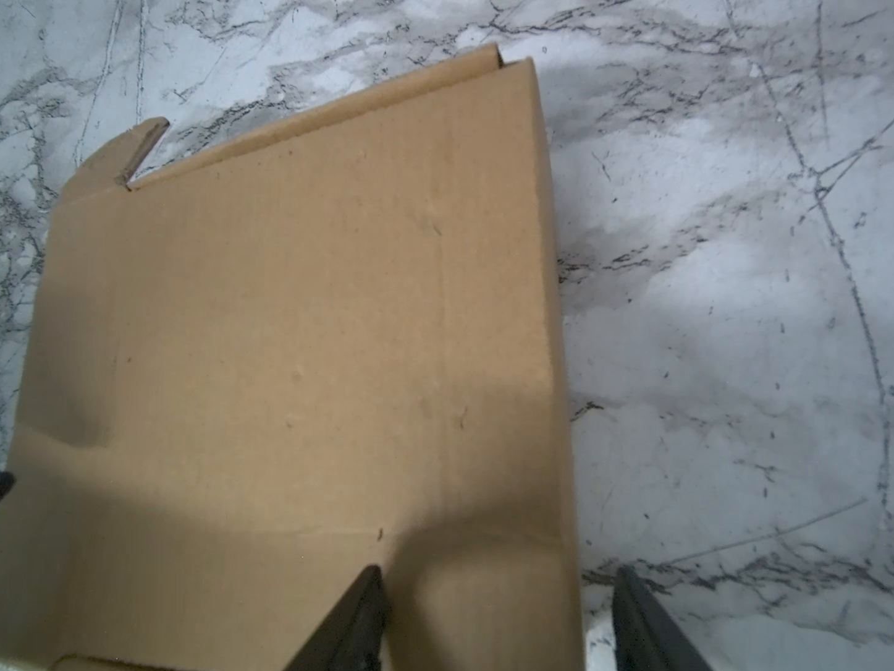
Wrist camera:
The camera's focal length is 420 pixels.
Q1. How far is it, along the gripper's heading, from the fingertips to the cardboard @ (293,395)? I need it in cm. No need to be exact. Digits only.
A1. 4

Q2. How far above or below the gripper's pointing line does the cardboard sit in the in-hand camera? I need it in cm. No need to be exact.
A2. 3 up

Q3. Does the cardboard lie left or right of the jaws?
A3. left

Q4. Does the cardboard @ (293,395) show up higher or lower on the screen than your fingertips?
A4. higher

